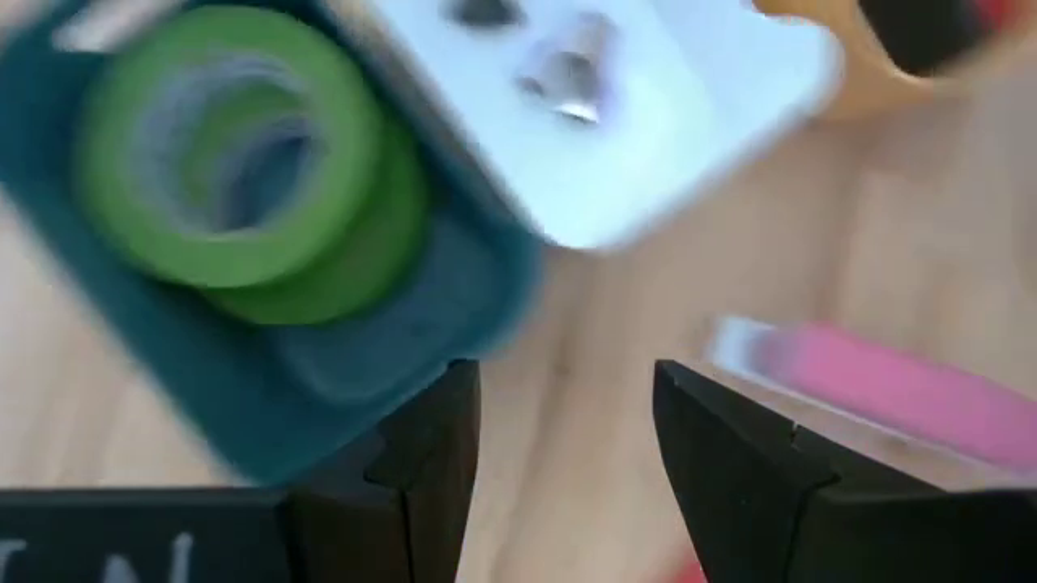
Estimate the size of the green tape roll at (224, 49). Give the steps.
Physical size ≈ 12.2 cm
Opposite edges: (124, 253), (332, 45)
Size in the image = √((332 - 124)² + (253 - 45)²) = 294 px
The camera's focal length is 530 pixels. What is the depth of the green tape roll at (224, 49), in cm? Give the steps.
Distance from the camera = focal length × physical size / size in the image = 530 × 12.2 / 294 = 22.0 cm
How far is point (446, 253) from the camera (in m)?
0.272
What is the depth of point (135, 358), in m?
0.191
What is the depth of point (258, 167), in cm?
26.9
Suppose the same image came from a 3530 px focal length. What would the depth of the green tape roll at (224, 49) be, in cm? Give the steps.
Distance from the camera = focal length × physical size / size in the image = 3530 × 12.2 / 294 = 146.5 cm
